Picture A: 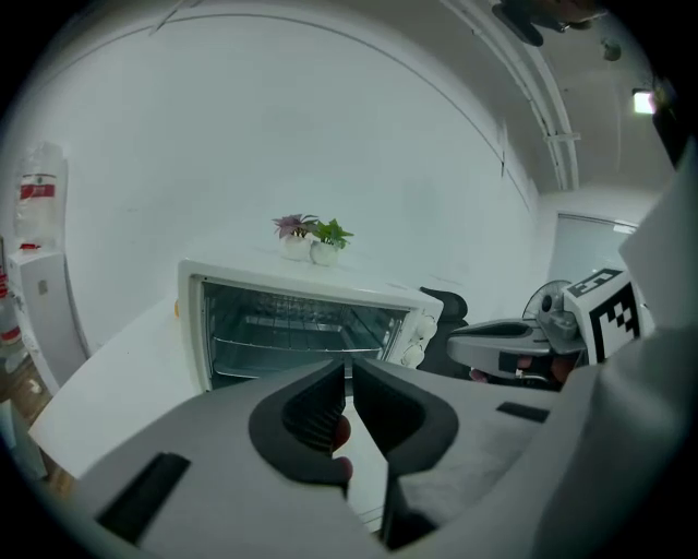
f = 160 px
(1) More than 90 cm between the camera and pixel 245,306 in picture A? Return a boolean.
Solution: False
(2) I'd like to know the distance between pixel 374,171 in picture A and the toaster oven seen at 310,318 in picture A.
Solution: About 61 cm.
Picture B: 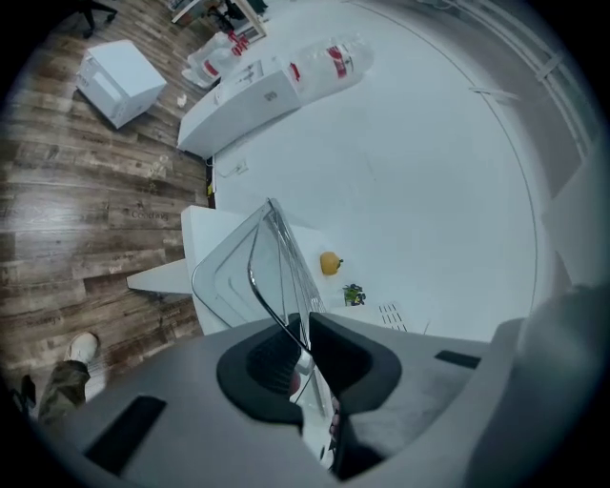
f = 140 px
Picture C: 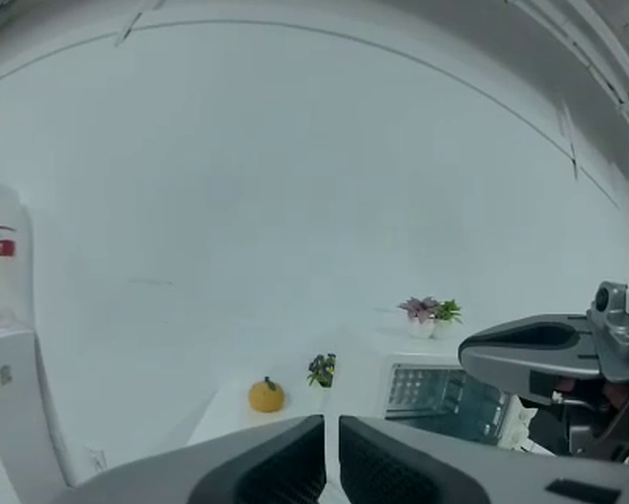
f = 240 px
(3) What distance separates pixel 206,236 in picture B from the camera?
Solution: About 14 cm.
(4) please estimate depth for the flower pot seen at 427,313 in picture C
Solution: About 43 cm.
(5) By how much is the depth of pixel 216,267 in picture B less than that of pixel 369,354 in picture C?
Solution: 20 cm.
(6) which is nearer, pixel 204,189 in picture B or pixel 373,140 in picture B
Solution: Pixel 373,140 in picture B.
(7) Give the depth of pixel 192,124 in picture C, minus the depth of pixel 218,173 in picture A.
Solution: 35 cm.
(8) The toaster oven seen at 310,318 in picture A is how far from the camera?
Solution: About 49 cm.
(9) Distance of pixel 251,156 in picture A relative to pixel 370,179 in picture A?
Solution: About 45 cm.
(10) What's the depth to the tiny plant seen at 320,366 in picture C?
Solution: About 63 cm.
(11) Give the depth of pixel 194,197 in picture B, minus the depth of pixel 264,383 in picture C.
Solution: 27 cm.
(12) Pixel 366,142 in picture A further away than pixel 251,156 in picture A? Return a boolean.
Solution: True
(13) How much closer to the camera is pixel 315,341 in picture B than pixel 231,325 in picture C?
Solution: 57 cm.
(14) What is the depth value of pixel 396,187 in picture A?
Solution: About 64 cm.
